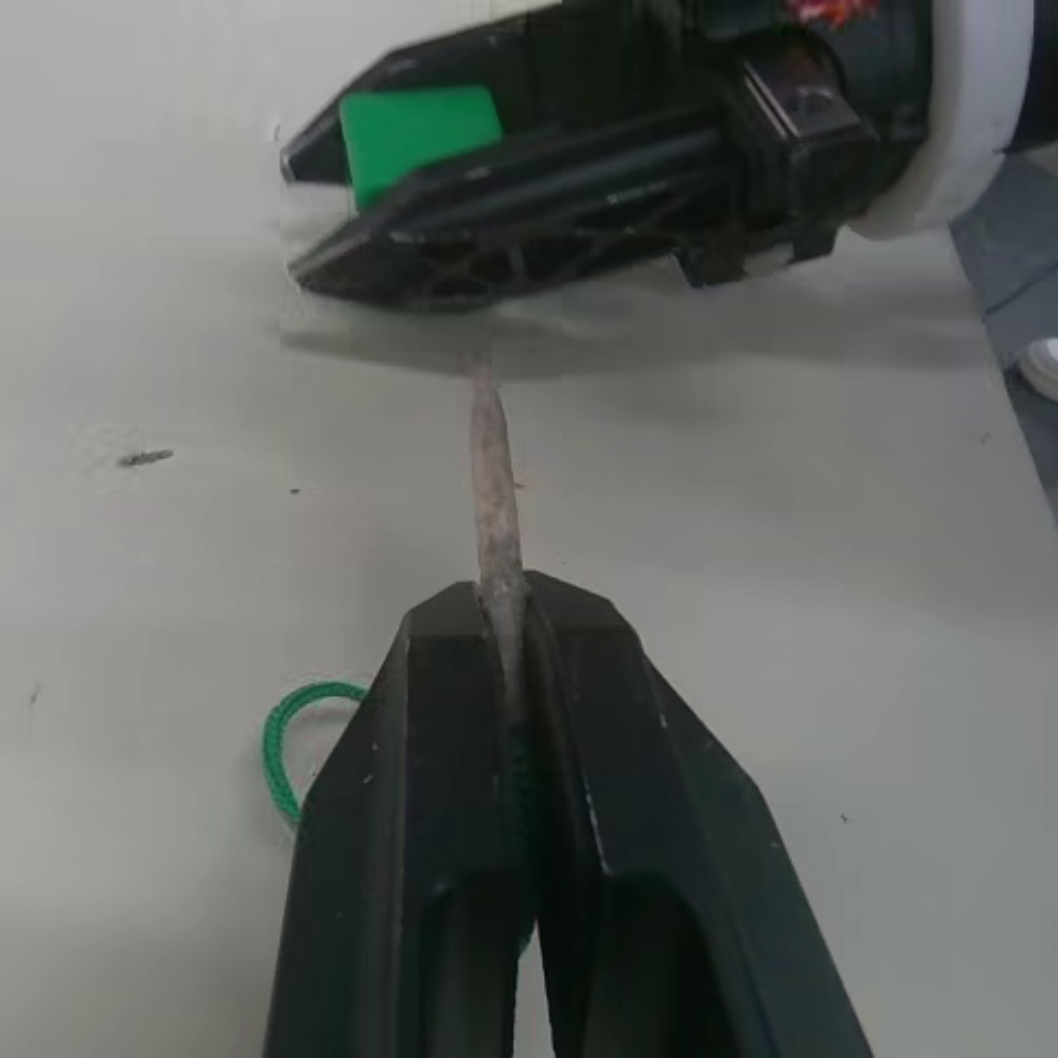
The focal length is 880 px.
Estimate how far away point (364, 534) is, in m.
0.142
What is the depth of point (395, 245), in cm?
14.3
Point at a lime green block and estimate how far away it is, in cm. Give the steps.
Location: (400, 133)
Endpoints: (346, 152), (499, 122)
Size in pixels = √((499 - 346)² + (152 - 122)²) = 156 px
Physical size ≈ 2.9 cm
Distance = focal length × physical size / size in pixels = 880 × 2.9 / 156 = 16.4 cm
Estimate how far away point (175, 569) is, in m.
0.135
